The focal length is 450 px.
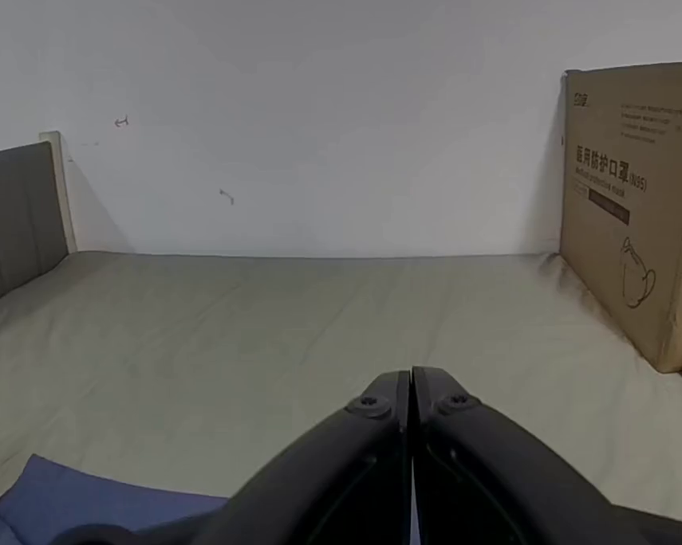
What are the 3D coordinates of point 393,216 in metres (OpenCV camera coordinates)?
(0.139, -0.149, 1.193)

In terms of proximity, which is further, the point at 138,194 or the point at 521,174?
the point at 138,194

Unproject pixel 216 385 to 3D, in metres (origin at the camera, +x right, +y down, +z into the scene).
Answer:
(-0.201, 0.185, 0.713)

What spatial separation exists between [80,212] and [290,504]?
1549 mm

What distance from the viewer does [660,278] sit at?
615 mm

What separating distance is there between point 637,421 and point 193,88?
124.7 cm

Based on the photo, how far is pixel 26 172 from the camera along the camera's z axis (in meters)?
1.125

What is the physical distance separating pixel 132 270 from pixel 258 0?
80.3 cm

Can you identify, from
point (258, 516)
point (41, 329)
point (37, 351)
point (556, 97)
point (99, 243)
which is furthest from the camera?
point (99, 243)

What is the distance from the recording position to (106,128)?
122.6 cm

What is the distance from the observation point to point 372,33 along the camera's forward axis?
1.017 metres

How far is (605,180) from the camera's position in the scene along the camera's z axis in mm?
811

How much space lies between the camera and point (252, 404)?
66.8cm

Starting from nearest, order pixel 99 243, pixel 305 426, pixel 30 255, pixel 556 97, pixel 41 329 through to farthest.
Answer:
pixel 305 426 < pixel 41 329 < pixel 556 97 < pixel 30 255 < pixel 99 243

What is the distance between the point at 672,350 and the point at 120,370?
0.915 meters

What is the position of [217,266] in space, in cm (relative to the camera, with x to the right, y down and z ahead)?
(-33.2, -0.8, 120.4)

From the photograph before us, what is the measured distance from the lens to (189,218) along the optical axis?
128.9cm

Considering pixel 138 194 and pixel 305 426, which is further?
pixel 138 194

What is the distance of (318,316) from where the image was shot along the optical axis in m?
0.920

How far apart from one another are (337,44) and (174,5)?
1.602ft

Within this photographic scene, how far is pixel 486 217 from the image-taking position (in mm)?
1159

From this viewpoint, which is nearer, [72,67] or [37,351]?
[37,351]

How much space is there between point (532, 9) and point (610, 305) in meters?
0.749
